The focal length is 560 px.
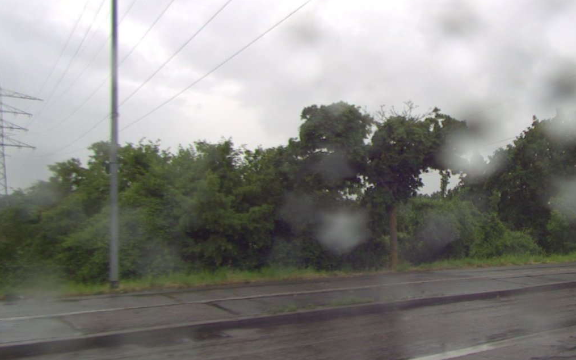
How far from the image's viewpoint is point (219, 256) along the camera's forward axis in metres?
14.9

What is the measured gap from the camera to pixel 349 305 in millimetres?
9324

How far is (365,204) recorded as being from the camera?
56.8 ft

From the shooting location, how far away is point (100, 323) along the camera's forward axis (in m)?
7.79

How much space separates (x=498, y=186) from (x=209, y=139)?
56.6ft

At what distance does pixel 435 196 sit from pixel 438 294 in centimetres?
1113

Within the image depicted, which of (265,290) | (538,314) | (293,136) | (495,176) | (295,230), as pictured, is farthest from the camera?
(495,176)

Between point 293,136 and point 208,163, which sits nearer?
point 293,136

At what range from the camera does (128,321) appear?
313 inches

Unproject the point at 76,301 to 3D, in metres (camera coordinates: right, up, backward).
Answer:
(-3.27, -1.86, -9.42)

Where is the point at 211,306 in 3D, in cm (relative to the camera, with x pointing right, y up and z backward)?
(-116, -189, -888)

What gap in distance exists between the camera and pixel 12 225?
17.7 m

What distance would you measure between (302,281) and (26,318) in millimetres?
5481

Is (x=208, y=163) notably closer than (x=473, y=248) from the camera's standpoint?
Yes

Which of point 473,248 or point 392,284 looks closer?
point 392,284

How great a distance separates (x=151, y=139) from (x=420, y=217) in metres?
9.42

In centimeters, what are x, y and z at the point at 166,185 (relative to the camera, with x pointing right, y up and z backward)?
(-308, -18, -1539)

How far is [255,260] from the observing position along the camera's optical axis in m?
15.0

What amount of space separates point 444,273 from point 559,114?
20.1 meters

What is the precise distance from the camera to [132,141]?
19.5m

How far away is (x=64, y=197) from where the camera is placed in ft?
54.5

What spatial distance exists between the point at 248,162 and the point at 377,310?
7.90 m

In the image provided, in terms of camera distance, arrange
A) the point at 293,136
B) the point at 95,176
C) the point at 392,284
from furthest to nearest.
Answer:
the point at 95,176
the point at 293,136
the point at 392,284
